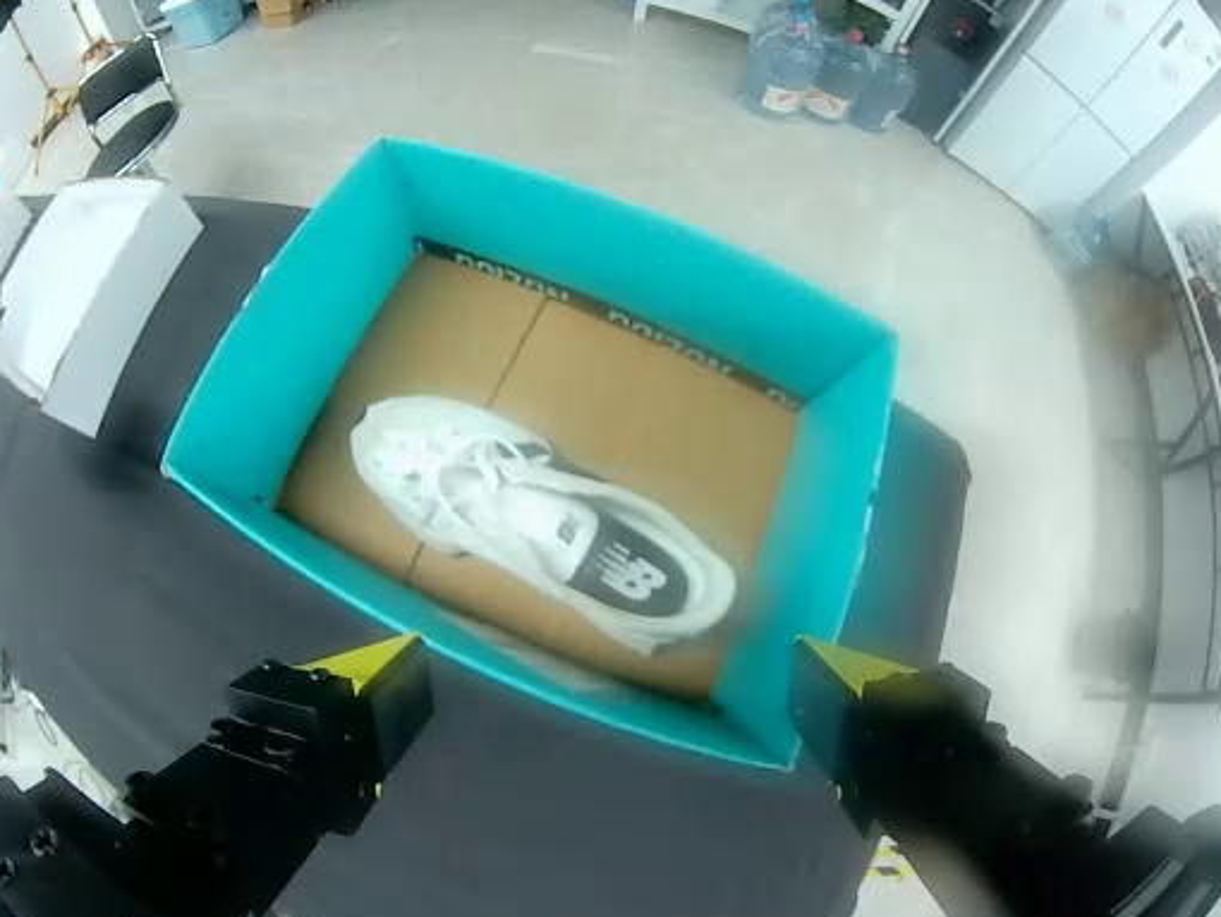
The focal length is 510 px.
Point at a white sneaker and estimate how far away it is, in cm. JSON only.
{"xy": [480, 489], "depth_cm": 30.8}
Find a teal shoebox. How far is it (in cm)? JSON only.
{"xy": [719, 300], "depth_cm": 35.1}
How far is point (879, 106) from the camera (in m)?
1.571
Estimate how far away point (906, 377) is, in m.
1.378
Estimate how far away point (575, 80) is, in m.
1.588
